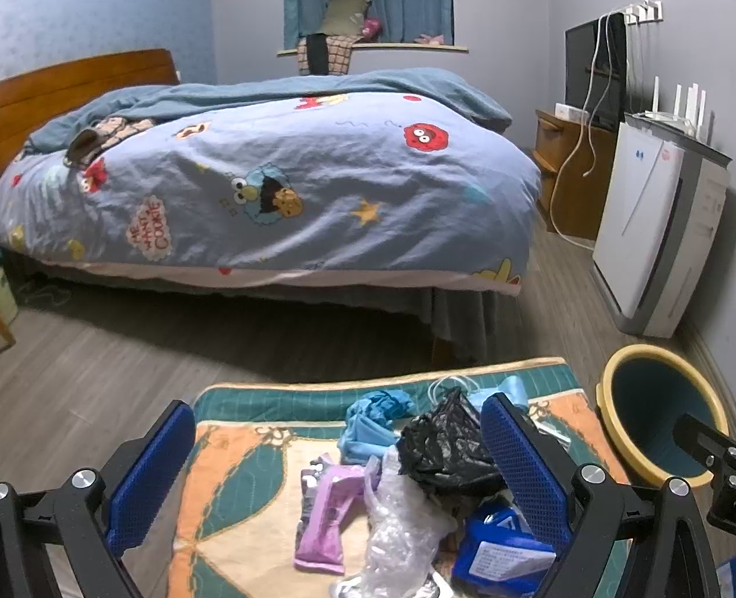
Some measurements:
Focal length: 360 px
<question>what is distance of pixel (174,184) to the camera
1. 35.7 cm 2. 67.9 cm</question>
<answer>2</answer>
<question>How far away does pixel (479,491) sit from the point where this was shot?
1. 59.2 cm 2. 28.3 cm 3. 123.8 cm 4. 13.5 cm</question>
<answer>2</answer>
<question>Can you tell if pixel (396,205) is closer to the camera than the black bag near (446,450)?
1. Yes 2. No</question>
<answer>2</answer>
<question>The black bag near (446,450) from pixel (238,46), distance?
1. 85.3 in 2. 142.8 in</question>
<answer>2</answer>
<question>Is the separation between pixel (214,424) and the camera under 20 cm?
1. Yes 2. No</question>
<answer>2</answer>
